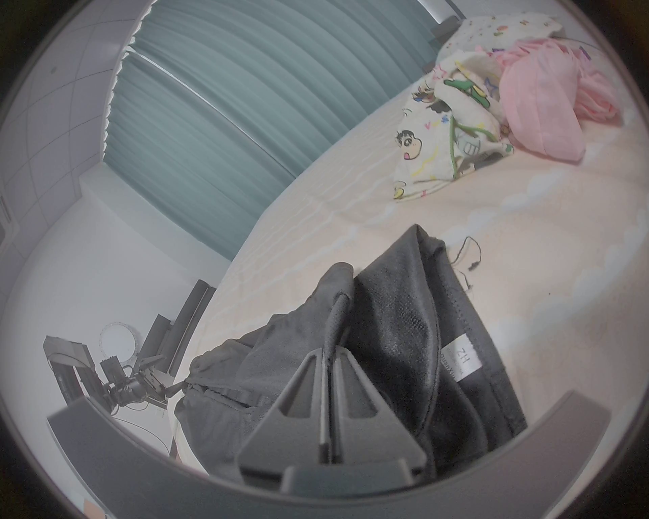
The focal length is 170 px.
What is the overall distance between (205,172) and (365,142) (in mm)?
1614

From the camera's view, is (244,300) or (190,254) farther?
(190,254)

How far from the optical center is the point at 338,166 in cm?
47.5

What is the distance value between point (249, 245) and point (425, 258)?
2.792ft

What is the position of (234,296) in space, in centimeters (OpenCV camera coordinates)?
(-26.1, 10.5, 46.7)

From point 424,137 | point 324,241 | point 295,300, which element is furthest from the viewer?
point 324,241

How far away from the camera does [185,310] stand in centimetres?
162.6

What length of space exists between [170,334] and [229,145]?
1.955 meters

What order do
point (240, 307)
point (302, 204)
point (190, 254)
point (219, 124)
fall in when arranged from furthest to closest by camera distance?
1. point (190, 254)
2. point (219, 124)
3. point (302, 204)
4. point (240, 307)

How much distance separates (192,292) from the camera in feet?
5.829

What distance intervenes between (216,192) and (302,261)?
1.760 metres

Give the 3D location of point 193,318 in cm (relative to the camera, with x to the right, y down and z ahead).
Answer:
(-148.0, 66.5, 164.3)

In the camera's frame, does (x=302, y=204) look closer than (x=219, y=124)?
Yes

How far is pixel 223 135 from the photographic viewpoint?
1136 mm

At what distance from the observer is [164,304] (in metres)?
1.559

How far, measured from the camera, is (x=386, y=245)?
16.1 cm

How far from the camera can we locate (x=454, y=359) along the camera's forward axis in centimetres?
6.8

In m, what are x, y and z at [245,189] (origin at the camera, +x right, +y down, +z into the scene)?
(-0.758, -0.670, 1.526)

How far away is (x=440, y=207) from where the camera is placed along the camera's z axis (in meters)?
0.133

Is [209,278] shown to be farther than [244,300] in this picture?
Yes

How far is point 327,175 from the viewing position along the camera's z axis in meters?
0.493

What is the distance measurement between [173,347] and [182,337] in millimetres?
144

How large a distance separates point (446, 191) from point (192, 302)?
235.9 cm
